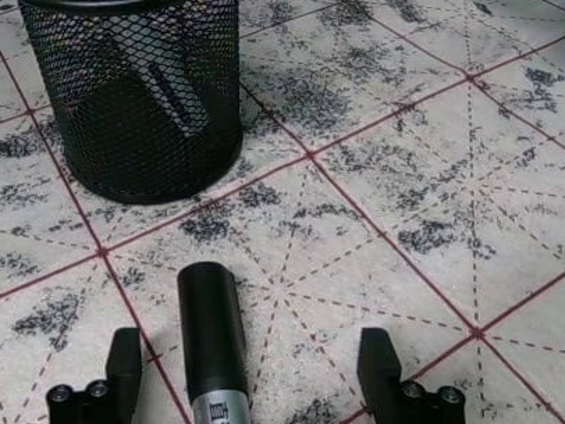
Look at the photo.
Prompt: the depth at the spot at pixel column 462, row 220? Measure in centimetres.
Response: about 23 centimetres

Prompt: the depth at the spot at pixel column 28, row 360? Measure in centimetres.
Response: about 18 centimetres

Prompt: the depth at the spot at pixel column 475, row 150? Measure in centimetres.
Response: about 26 centimetres

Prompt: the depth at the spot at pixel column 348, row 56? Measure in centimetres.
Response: about 30 centimetres

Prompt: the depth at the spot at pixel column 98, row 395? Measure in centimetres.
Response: about 14 centimetres

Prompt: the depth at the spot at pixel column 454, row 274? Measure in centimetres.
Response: about 22 centimetres

